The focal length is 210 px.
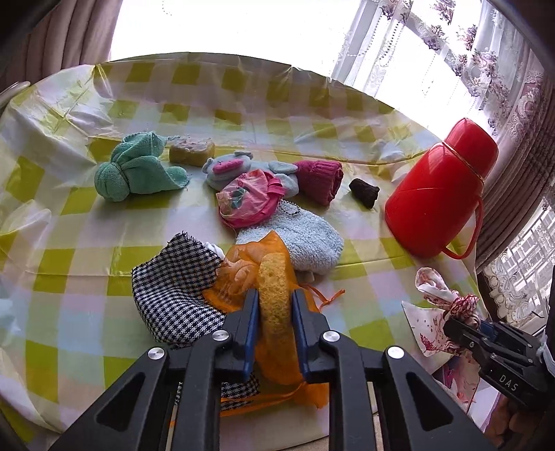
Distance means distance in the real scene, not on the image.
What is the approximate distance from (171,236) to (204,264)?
0.329ft

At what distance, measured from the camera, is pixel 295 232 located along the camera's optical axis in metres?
0.21

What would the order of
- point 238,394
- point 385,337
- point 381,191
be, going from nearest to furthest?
point 238,394, point 385,337, point 381,191

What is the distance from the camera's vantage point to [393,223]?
0.997 feet

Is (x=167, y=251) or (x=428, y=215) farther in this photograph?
(x=428, y=215)

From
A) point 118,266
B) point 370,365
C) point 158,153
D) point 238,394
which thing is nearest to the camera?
point 370,365

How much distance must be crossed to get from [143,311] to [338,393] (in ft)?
0.40

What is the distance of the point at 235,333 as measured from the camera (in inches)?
3.10

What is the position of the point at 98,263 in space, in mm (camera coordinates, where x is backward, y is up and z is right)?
(-161, -24, -176)

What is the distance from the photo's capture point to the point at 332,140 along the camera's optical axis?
1.454 ft

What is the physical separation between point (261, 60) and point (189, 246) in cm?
48.6

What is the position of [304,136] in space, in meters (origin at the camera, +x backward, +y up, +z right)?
(-0.431, 0.227, 0.068)

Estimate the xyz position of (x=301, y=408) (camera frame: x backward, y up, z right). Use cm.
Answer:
(-13.2, -13.7, 2.3)

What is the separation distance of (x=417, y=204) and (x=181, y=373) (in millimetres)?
329

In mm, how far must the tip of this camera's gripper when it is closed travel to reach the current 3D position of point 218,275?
37

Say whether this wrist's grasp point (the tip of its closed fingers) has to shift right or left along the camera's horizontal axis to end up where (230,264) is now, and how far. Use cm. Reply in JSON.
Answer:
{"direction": "left", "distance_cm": 2.7}

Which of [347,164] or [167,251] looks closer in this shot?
[167,251]

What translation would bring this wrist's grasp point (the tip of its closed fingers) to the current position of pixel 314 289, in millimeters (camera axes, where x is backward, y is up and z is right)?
(-78, -15, 41)

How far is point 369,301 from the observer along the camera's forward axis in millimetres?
216

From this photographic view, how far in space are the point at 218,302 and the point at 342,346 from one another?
0.08 meters

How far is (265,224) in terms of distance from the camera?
21.9 cm

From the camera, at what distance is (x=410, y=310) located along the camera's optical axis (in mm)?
220

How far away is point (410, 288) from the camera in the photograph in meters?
0.24

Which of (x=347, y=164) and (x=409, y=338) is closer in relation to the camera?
(x=409, y=338)

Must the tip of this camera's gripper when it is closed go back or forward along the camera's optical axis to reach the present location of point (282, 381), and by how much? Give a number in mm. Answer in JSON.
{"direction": "back", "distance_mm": 23}

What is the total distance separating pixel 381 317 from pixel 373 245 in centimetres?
10.9

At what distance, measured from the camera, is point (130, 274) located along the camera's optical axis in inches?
6.58
